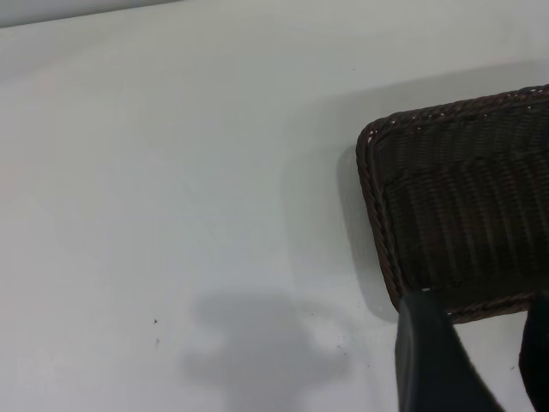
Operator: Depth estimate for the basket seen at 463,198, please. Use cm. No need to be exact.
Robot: 56 cm
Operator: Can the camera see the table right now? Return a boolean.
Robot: true
